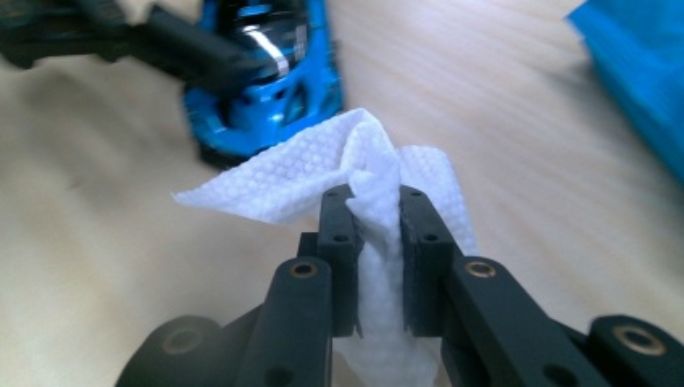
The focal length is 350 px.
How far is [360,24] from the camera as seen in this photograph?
0.191m

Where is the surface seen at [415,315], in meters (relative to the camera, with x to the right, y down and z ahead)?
(0.015, 0.025, 0.071)

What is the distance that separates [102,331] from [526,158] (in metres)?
0.169

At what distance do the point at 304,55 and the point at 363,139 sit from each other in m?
0.061

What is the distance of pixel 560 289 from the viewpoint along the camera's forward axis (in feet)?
0.375

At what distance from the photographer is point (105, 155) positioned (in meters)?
0.158

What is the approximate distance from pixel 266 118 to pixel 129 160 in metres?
0.072

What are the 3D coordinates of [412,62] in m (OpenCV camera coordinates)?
(0.035, -0.065, 0.173)

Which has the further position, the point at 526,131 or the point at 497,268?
the point at 526,131

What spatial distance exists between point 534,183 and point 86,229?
0.584 feet

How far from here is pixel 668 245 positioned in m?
0.119

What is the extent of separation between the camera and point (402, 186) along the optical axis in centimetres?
9.3

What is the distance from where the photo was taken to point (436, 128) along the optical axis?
152mm

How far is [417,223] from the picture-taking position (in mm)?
74

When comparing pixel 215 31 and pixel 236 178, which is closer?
pixel 236 178

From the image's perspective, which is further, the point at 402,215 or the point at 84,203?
the point at 84,203

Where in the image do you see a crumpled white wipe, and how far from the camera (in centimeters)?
(283, 183), 10.5 centimeters

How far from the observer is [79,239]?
13.8 centimetres
